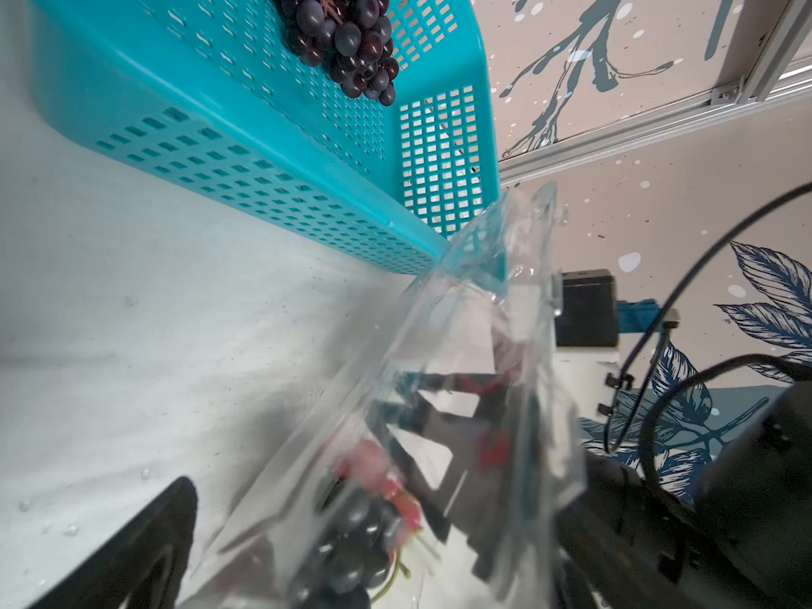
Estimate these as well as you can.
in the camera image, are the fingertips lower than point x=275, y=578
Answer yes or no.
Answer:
no
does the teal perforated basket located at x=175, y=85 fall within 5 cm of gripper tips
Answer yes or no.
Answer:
no
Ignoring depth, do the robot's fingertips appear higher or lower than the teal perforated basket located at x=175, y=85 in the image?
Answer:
lower
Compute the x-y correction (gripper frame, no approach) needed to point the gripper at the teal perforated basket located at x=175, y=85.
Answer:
left 3.7 cm and up 9.3 cm
